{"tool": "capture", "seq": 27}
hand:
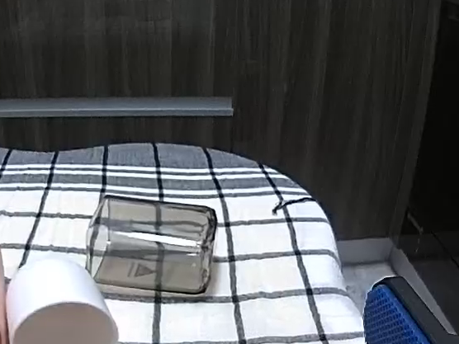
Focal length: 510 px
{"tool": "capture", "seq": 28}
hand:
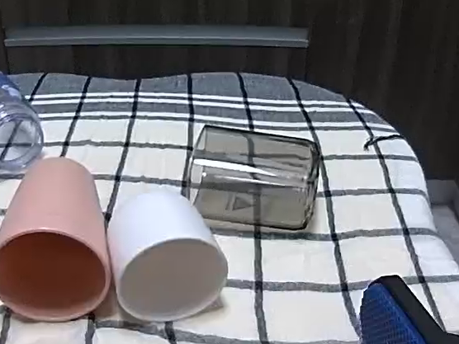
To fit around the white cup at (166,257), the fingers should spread 6.2 cm.
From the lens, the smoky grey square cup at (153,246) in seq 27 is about 37.0 cm away.
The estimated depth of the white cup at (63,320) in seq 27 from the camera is 27.9 cm.
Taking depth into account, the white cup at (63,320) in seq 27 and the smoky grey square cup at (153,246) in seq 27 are 10.8 cm apart.
